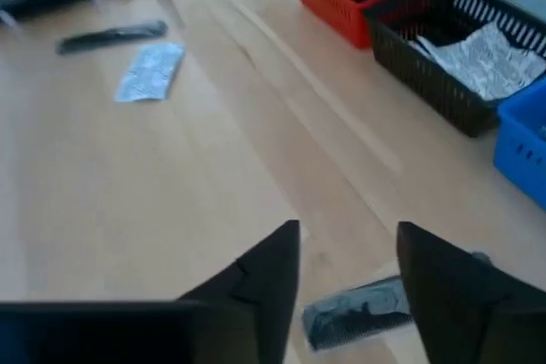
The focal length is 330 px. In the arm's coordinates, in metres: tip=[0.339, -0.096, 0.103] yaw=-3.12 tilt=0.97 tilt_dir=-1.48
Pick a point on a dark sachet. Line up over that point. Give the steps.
Dark sachet: pixel (355, 305)
Going straight down, the gripper lands at: (354, 315)
Error right in the image: about 0.001 m
Error up in the image: about 0.005 m
Image right, in the arm's axes = (cos(yaw), sin(yaw)) = (cos(-3.12), sin(-3.12)) = (-1.000, -0.022)
Image up, in the arm's axes = (-sin(yaw), cos(yaw)) = (0.022, -1.000)
Move = error right * image right + error up * image up = 0.001 * (-1.000, -0.022) + 0.005 * (0.022, -1.000) = (-0.001, -0.005) m
New position = tip + move = (0.339, -0.096) + (-0.001, -0.005) = (0.338, -0.101) m
Length of the move = sqrt((-0.001)^2 + (-0.005)^2) = 0.005 m
Already lined up (within 0.02 m)? 0.005 < 0.02, so yes
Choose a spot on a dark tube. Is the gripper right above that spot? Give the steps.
Dark tube: pixel (110, 37)
Going straight down, the gripper lands at: (354, 315)
Error right in the image: about -0.276 m
Error up in the image: about 0.317 m
Image right, in the arm's axes = (cos(yaw), sin(yaw)) = (cos(-3.12), sin(-3.12)) = (-1.000, -0.022)
Image up, in the arm's axes = (-sin(yaw), cos(yaw)) = (0.022, -1.000)
Move = error right * image right + error up * image up = -0.276 * (-1.000, -0.022) + 0.317 * (0.022, -1.000) = (0.283, -0.311) m
New position = tip + move = (0.339, -0.096) + (0.283, -0.311) = (0.622, -0.407) m
Length of the move = sqrt(0.283^2 + (-0.311)^2) = 0.420 m
Lined up (within 0.02 m)? 0.420 >= 0.02, so no
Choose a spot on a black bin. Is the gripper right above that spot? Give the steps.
Black bin: pixel (466, 62)
Going straight down, the gripper lands at: (354, 315)
Error right in the image: about 0.117 m
Error up in the image: about 0.220 m
Image right, in the arm's axes = (cos(yaw), sin(yaw)) = (cos(-3.12), sin(-3.12)) = (-1.000, -0.022)
Image up, in the arm's axes = (-sin(yaw), cos(yaw)) = (0.022, -1.000)
Move = error right * image right + error up * image up = 0.117 * (-1.000, -0.022) + 0.220 * (0.022, -1.000) = (-0.112, -0.223) m
New position = tip + move = (0.339, -0.096) + (-0.112, -0.223) = (0.227, -0.319) m
Length of the move = sqrt((-0.112)^2 + (-0.223)^2) = 0.250 m
Lined up (within 0.02 m)? 0.250 >= 0.02, so no
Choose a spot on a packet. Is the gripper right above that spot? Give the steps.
Packet: pixel (151, 70)
Going straight down, the gripper lands at: (354, 315)
Error right in the image: about -0.204 m
Error up in the image: about 0.248 m
Image right, in the arm's axes = (cos(yaw), sin(yaw)) = (cos(-3.12), sin(-3.12)) = (-1.000, -0.022)
Image up, in the arm's axes = (-sin(yaw), cos(yaw)) = (0.022, -1.000)
Move = error right * image right + error up * image up = -0.204 * (-1.000, -0.022) + 0.248 * (0.022, -1.000) = (0.209, -0.244) m
New position = tip + move = (0.339, -0.096) + (0.209, -0.244) = (0.548, -0.340) m
Length of the move = sqrt(0.209^2 + (-0.244)^2) = 0.321 m
Lined up (within 0.02 m)? 0.321 >= 0.02, so no
